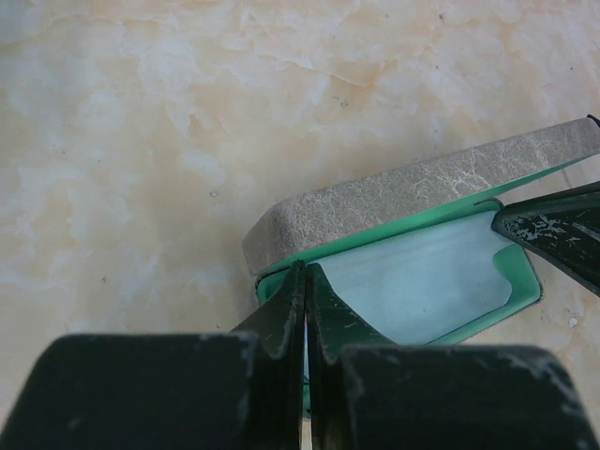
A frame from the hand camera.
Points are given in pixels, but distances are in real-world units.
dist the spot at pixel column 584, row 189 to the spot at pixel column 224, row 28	21.1 cm
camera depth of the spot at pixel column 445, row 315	19.8 cm
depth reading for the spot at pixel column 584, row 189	17.0 cm
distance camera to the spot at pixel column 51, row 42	18.3 cm
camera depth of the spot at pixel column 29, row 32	18.2 cm
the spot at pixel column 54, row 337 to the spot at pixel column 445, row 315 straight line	18.6 cm
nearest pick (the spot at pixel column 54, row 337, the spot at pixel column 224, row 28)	the spot at pixel column 54, row 337
